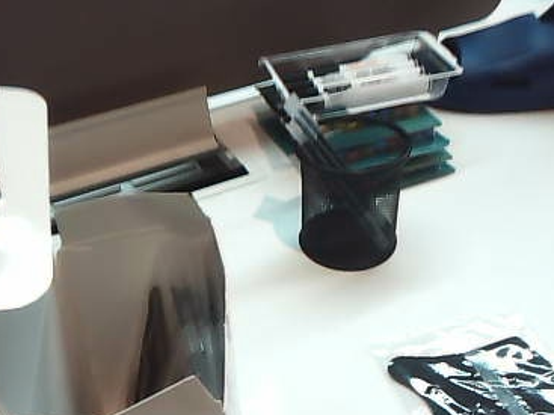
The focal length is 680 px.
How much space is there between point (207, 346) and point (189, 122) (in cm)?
45.0

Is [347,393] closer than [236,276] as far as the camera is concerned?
Yes

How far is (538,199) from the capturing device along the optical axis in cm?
63.2

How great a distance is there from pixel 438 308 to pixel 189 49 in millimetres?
378

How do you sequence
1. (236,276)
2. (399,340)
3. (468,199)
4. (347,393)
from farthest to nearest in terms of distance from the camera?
1. (468,199)
2. (236,276)
3. (399,340)
4. (347,393)

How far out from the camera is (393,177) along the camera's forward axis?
0.531 m

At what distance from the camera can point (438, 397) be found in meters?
0.457

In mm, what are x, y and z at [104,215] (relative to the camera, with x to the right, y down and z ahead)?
(-85, 4, 336)

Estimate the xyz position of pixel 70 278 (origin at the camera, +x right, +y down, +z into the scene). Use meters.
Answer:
(-0.106, 0.036, 0.345)

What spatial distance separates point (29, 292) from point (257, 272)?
0.365 metres

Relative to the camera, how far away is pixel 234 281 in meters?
0.557

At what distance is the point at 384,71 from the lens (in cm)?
69.2

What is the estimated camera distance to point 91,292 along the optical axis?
1.164 feet

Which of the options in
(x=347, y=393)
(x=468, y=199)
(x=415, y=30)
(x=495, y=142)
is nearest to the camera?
(x=347, y=393)

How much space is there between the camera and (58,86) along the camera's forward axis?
26.65 inches

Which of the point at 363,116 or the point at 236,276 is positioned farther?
the point at 363,116

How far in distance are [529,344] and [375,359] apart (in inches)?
4.31

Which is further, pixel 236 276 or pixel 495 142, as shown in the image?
pixel 495 142

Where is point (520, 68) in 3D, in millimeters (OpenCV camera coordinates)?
(249, -141, 735)

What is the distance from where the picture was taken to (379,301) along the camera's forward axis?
21.04 inches

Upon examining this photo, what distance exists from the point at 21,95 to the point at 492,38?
0.604 m

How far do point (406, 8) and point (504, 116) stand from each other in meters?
0.180

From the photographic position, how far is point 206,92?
2.363 ft
